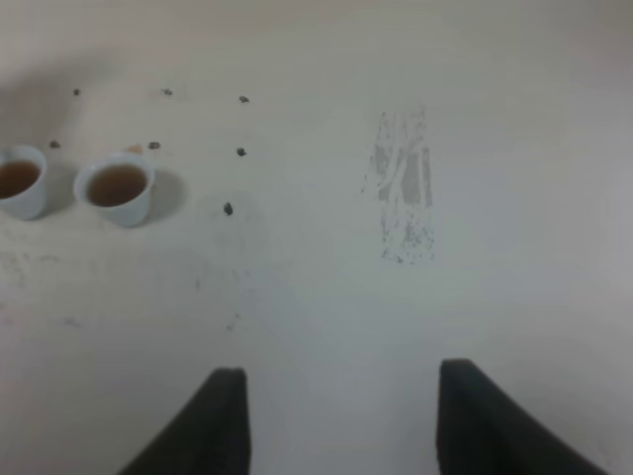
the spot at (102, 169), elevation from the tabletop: 4 centimeters
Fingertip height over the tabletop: 24 centimeters
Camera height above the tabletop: 36 centimeters
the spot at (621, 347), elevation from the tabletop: 0 centimeters
